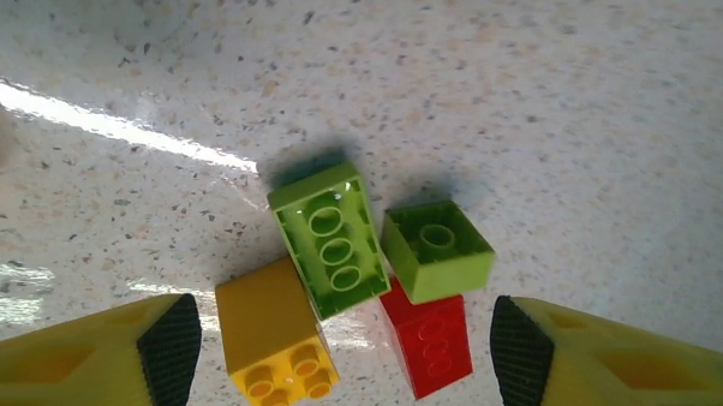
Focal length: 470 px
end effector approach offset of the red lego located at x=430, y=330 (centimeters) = 7.7
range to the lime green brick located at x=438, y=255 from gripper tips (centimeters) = 8.5
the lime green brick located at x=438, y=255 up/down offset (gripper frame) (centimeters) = 3.9 down
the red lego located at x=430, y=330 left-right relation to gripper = right
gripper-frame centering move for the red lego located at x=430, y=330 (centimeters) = 3.7 right; 9.0 down
